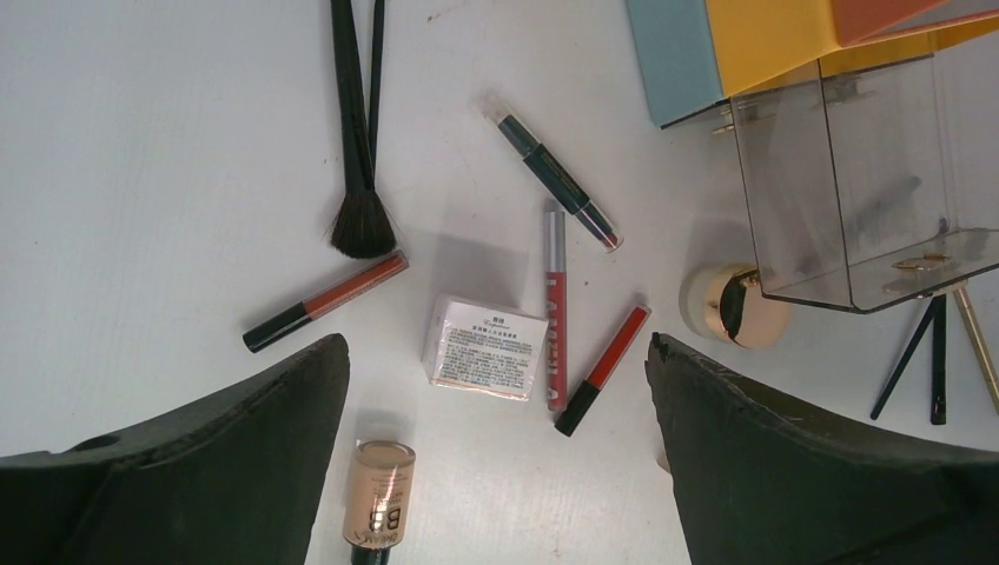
In top-left-origin pixel coordinates, is the y of the beige foundation bottle located at (383, 459) minus the y of the round gold compact positive or negative?

Positive.

Would shifting the gripper slightly leftward, as seen by the camera, bring it nearer to the round gold compact?

No.

If a card slides sideways across the lens and the round gold compact is still visible after the beige foundation bottle located at (383, 459) is hidden, which side did the card come from, left or right?

Left.

